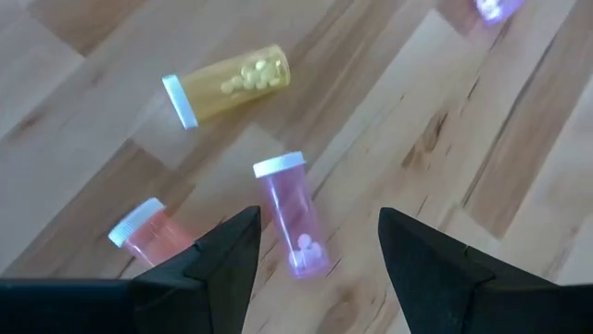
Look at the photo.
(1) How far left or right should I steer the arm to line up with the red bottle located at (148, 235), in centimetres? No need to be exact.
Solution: left 9 cm
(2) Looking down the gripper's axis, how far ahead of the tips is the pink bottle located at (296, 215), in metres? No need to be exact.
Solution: 0.05 m
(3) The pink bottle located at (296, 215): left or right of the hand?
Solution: left
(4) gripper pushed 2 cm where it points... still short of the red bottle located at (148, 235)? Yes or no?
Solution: yes
